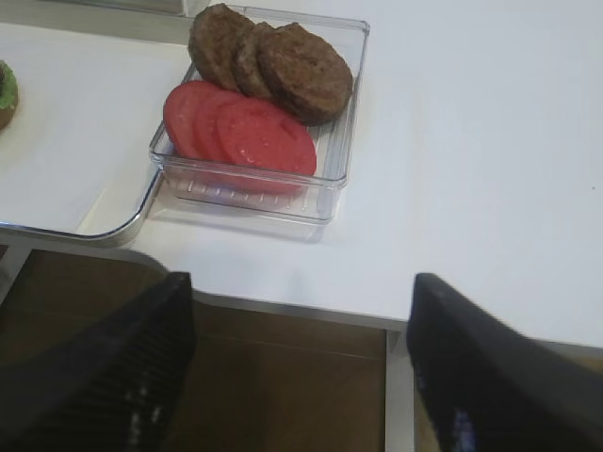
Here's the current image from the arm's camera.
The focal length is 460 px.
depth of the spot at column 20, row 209 32.9cm
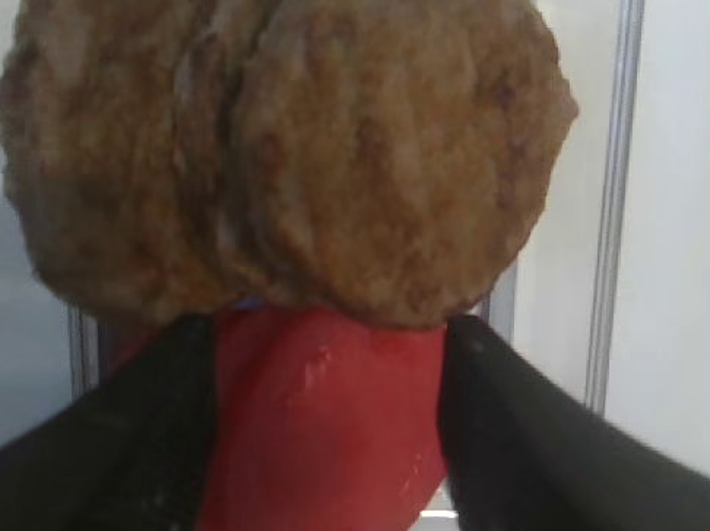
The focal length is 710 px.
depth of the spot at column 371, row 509 21.3cm
